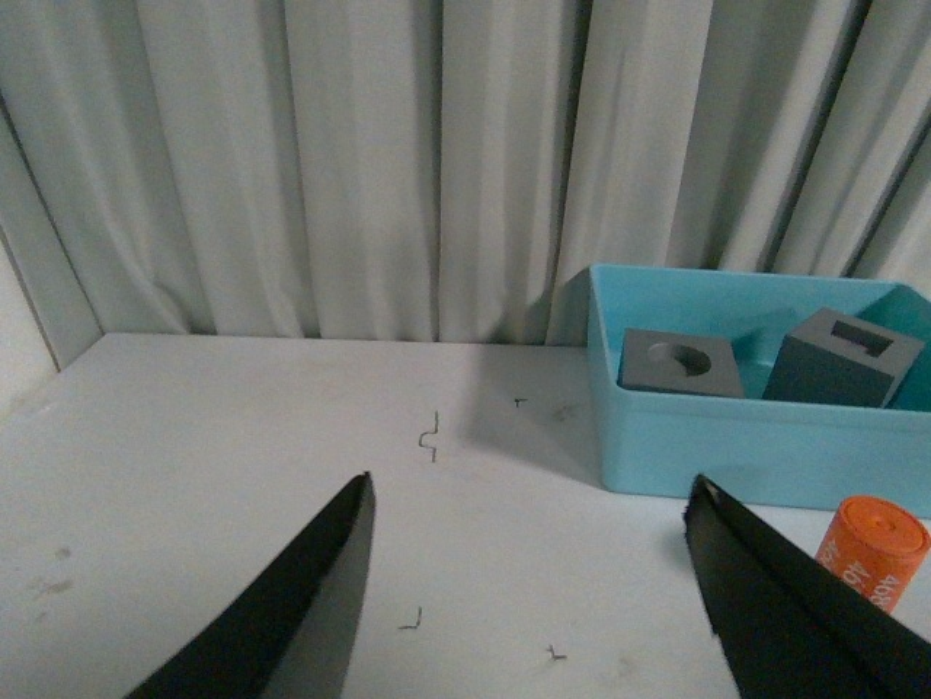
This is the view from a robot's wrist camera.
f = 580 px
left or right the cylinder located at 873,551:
right
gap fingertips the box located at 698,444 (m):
0.37
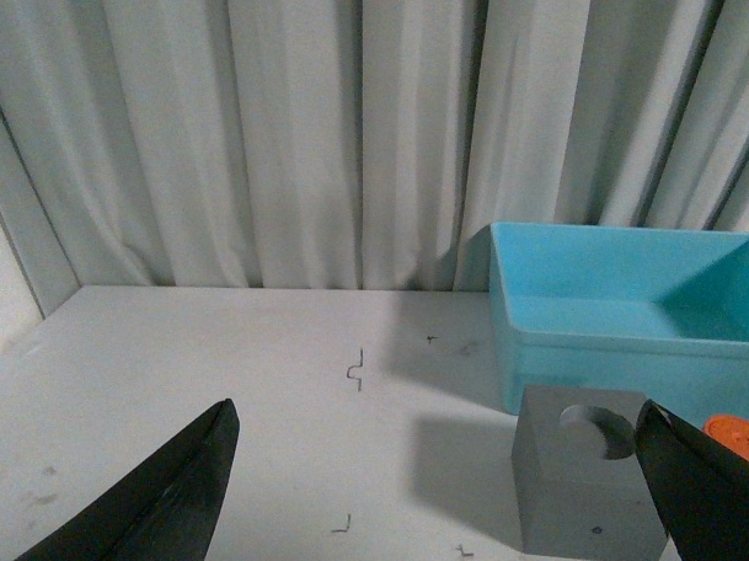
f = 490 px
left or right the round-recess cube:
right
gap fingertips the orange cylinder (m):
0.34
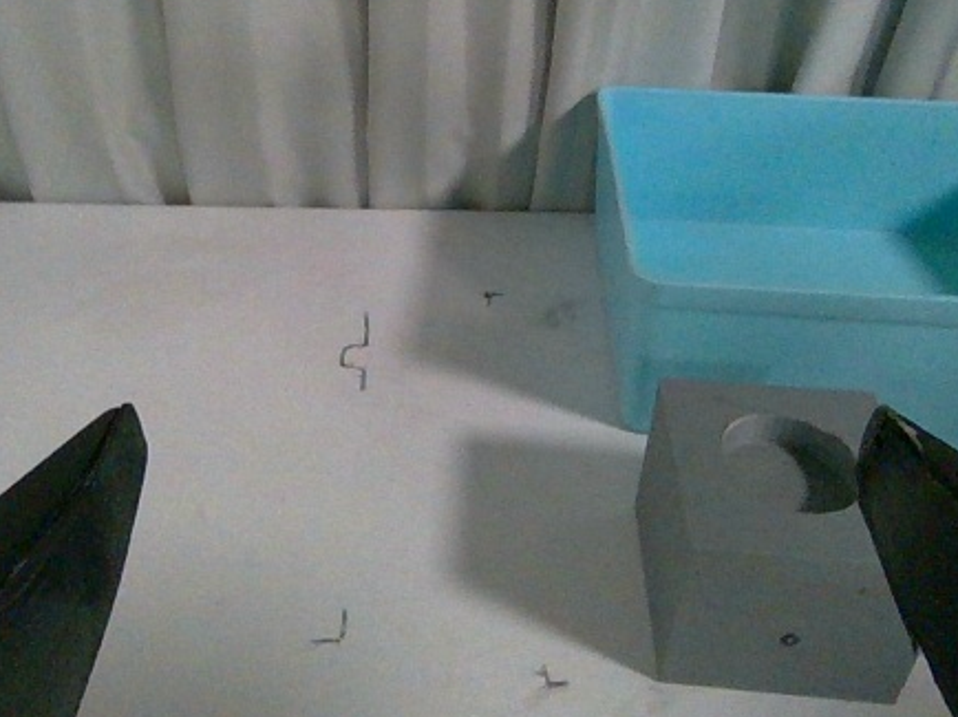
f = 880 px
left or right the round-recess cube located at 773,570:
right
